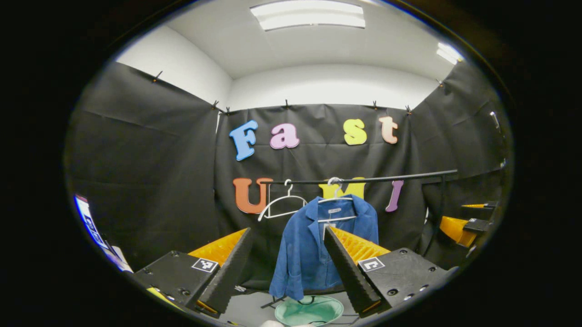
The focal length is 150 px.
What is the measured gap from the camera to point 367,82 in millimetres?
1360

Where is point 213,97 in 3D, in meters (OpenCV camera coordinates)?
(-1.033, -1.074, 1.551)

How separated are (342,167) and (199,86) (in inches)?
75.19

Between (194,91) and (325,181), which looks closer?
(325,181)

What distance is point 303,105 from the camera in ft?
3.579

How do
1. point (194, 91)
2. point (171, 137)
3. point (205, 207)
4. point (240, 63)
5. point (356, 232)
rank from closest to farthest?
1. point (356, 232)
2. point (171, 137)
3. point (205, 207)
4. point (194, 91)
5. point (240, 63)

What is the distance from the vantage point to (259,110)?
112.3cm

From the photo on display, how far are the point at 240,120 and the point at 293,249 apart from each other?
3.674 ft

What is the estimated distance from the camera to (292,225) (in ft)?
1.644

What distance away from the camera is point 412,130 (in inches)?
31.27

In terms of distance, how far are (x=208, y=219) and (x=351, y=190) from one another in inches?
40.95

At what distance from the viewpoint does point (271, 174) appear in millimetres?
1020

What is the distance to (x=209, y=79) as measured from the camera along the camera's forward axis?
1.406 meters

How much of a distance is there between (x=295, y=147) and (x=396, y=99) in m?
1.398

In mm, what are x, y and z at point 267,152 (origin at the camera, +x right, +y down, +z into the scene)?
(-168, -126, 1051)

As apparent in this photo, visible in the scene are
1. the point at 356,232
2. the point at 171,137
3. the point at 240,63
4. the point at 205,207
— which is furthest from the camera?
the point at 240,63

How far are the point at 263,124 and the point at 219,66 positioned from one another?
1.658 metres

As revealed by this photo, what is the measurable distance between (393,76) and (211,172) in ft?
8.126

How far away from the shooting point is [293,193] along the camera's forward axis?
97.0 centimetres

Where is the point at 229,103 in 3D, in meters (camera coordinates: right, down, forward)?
(-0.881, -1.053, 1.797)

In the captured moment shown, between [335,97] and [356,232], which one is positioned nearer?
[356,232]

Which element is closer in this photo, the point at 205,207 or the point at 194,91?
the point at 205,207

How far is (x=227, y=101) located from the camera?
180.2cm
